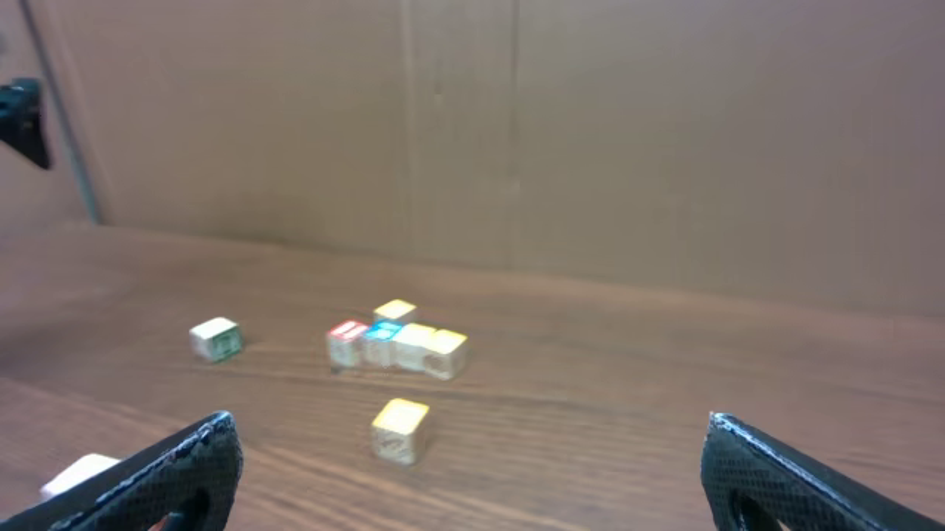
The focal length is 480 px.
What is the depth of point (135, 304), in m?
0.584
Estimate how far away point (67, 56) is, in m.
0.794
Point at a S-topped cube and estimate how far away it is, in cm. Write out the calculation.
Pixel: (399, 311)
Edges: (377, 309), (415, 313)
Size in pixels = √((415 - 377)² + (313 - 309)²) = 38 px
Actual size ≈ 4.0 cm
Distance from the camera = focal length · actual size / size in pixels = 480 · 4.0 / 38 = 50.5 cm
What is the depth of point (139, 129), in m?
0.796
